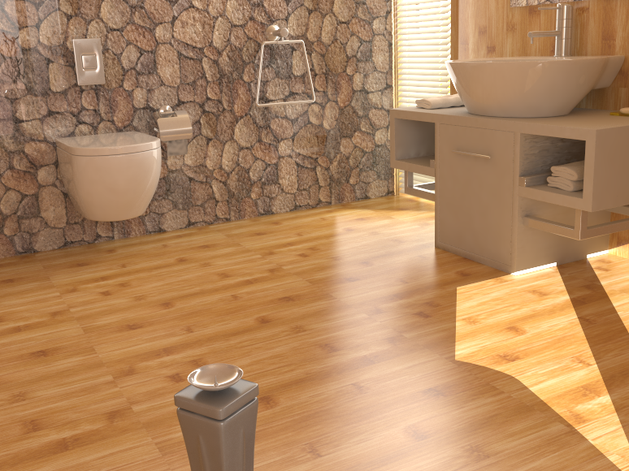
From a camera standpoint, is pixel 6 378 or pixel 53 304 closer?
pixel 6 378

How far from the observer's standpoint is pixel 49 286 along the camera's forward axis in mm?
2792

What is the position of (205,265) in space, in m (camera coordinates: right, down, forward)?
(-0.45, 0.12, 2.98)

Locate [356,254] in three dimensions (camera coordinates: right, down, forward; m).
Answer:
(0.18, 0.08, 3.04)

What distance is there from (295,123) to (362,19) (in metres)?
0.67

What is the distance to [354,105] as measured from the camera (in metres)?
3.89

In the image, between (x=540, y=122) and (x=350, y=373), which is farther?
(x=540, y=122)

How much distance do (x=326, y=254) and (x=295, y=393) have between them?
125 centimetres

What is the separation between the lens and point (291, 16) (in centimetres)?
360

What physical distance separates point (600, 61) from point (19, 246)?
98.7 inches

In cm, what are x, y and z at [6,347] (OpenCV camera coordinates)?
(-95, 35, 222)

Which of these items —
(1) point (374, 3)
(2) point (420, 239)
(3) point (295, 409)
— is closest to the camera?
(3) point (295, 409)

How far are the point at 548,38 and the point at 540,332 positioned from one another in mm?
1419

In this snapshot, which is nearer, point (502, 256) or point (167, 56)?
point (502, 256)

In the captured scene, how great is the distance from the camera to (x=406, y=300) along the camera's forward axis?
249 cm

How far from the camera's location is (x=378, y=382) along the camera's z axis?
190cm

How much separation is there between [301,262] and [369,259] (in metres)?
0.28

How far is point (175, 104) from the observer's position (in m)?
3.41

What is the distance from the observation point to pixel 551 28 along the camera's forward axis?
299cm

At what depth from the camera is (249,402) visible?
0.90 meters

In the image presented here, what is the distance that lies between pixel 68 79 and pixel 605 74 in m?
2.22

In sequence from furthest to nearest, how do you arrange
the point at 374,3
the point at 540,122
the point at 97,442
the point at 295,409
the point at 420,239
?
the point at 374,3
the point at 420,239
the point at 540,122
the point at 295,409
the point at 97,442

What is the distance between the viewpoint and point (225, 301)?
8.35ft
